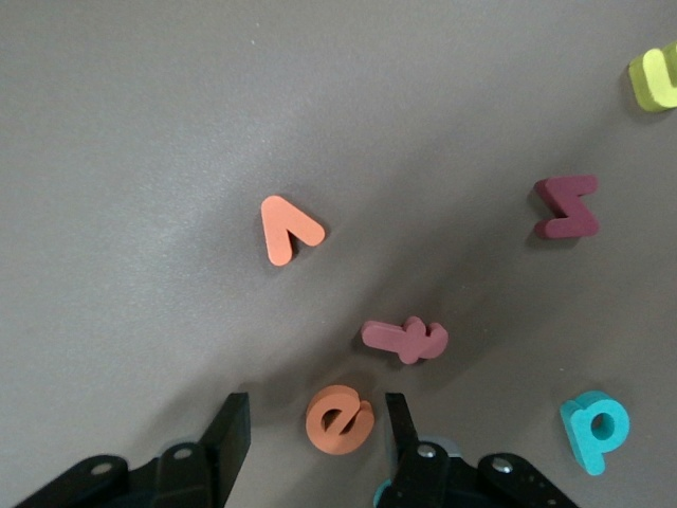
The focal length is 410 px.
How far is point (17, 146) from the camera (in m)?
0.15
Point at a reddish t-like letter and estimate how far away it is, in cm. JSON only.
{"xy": [407, 340], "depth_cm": 16.0}
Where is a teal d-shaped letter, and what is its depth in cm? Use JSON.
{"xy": [595, 428], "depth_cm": 17.7}
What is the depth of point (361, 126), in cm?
15.8
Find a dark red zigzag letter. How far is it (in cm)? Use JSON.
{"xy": [568, 206], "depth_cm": 16.0}
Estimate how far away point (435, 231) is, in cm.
16.4
